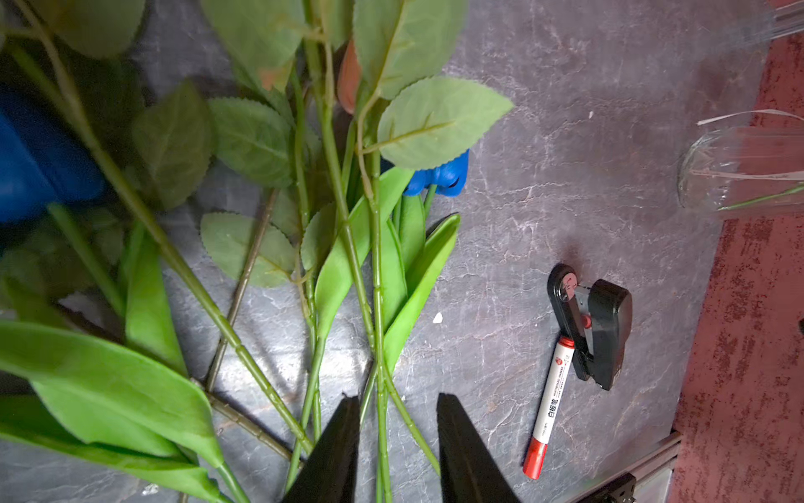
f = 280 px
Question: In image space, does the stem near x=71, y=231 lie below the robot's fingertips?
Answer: No.

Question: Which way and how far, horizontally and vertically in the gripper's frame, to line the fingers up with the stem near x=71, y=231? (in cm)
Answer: Move the gripper 12.0 cm left and 4.7 cm up.

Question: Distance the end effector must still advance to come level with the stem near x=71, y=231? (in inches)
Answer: Roughly 1.3 in.

